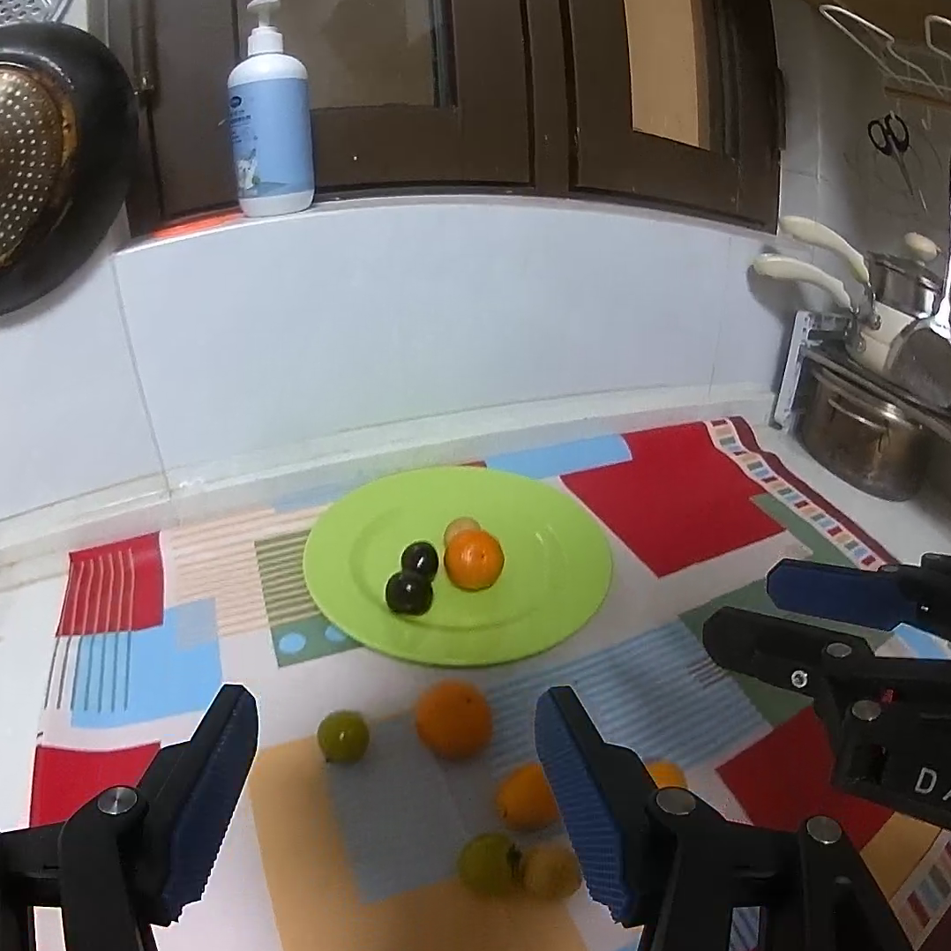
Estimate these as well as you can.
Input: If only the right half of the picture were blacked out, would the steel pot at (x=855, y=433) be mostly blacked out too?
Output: yes
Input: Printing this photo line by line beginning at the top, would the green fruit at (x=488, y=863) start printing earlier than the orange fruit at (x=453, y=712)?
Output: no
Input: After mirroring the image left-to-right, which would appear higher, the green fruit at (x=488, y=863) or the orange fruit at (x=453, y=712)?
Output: the orange fruit
